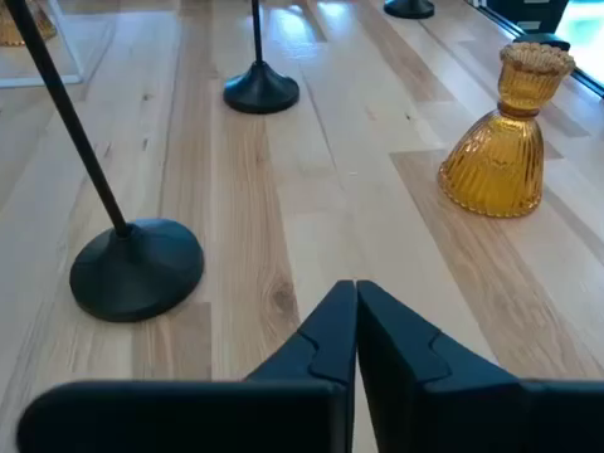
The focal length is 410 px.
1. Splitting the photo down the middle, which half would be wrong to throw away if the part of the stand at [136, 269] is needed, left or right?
Left
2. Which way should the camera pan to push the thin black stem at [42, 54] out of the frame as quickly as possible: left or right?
Right
